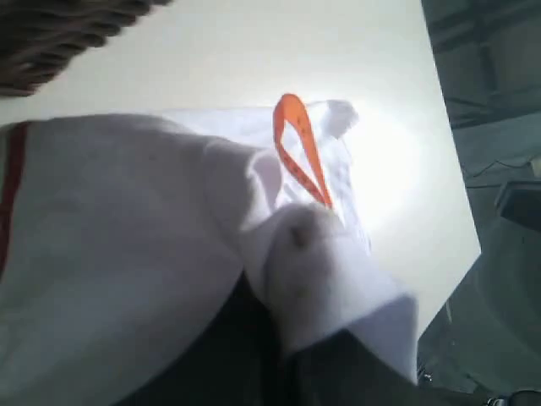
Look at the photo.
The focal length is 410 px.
3D dist the spot at (24,174) to the spot at (286,35) (mm) ... 332
closest to lens, the spot at (523,346) or the spot at (286,35) ... spot at (286,35)
depth at the spot at (459,69) (mm) ... 2192
est. distance the spot at (523,346) to the spot at (459,69) (mm) ... 1439
viewer distance to the spot at (325,80) (mm) ... 526
the spot at (325,80) to the spot at (480,16) dist (mm) ... 1956
camera range to the spot at (24,174) (mm) ... 247
the spot at (480,16) distance from lens (mm) ... 2073
